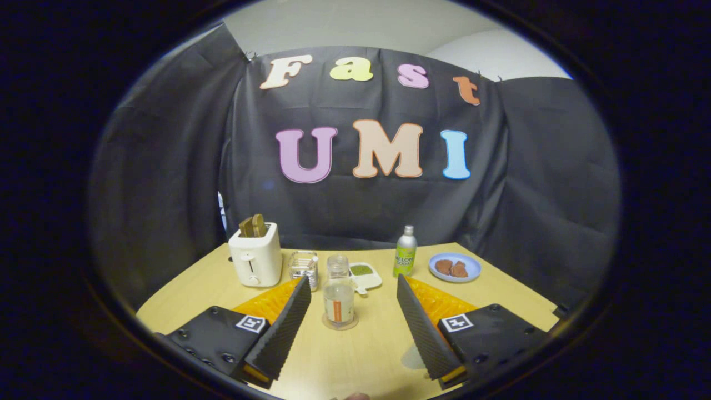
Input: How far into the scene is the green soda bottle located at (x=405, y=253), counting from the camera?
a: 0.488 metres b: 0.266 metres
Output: a
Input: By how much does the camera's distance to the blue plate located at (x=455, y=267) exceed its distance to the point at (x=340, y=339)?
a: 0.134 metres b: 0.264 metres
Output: b
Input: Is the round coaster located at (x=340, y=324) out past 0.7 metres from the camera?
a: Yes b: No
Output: b
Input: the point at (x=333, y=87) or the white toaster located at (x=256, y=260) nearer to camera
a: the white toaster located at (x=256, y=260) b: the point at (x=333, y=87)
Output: a
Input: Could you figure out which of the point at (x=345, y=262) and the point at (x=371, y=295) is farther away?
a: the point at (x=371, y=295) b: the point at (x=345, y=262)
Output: a
